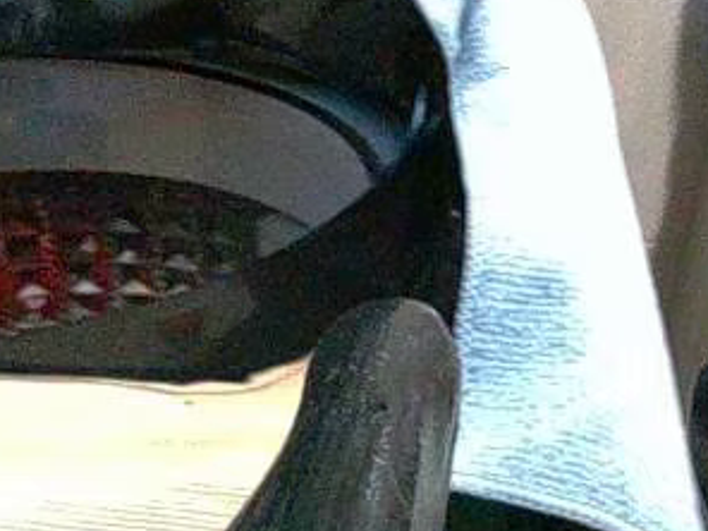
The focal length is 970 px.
(1) Which is farther away in this picture, point (104, 202) or the light blue towel located at (546, 214)?
Solution: point (104, 202)
(2) For my depth test, please say which of point (493, 154) and point (259, 123) is the farther object.
Solution: point (259, 123)
(3) Measure how far point (493, 154) and the light blue towel located at (546, 214) are from each other. I need it in mm. A rough figure will do.
Solution: 32 mm
(4) Find the depth of point (209, 75). I need it in mm. A rough figure will do.
Solution: 603 mm
(5) Camera distance of point (221, 27)? I need it in mm. A rough figure will do.
Solution: 579 mm
(6) Which is closer to where the photo was taken from, point (623, 10) or point (670, 525)?
Solution: point (670, 525)
